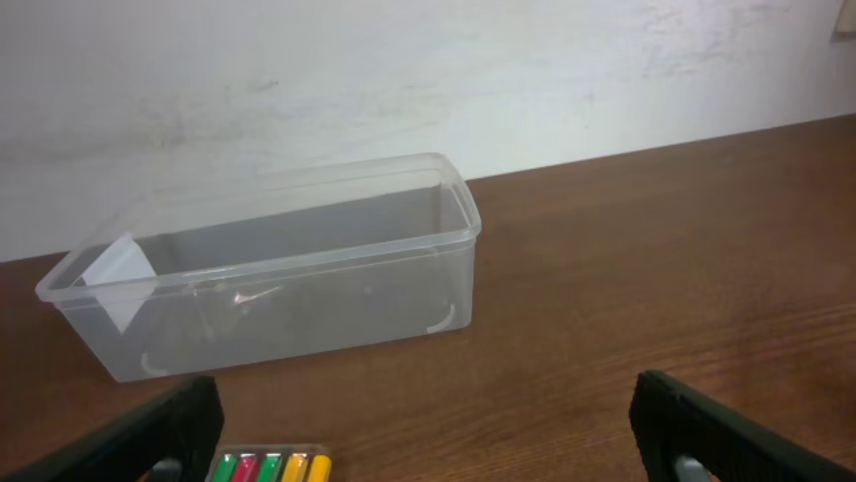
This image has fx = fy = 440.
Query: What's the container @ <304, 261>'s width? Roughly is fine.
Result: 29 cm.
